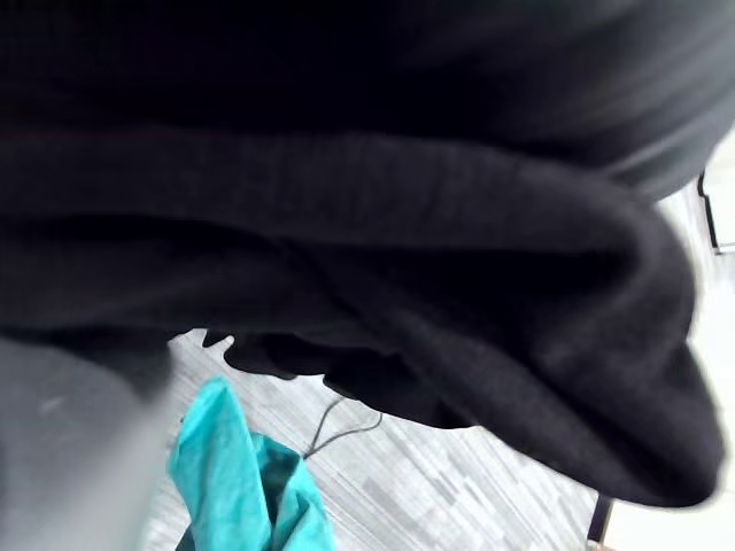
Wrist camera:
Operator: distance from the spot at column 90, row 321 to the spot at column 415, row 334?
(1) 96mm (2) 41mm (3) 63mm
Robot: 3
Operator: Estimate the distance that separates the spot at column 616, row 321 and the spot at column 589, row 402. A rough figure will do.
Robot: 17mm
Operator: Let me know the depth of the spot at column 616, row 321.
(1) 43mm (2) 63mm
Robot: 2
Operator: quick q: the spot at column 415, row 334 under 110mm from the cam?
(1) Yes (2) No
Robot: 1
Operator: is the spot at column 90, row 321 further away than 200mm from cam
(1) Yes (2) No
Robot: 2
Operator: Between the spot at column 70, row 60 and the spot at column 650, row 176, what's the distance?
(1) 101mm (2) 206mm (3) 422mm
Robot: 1
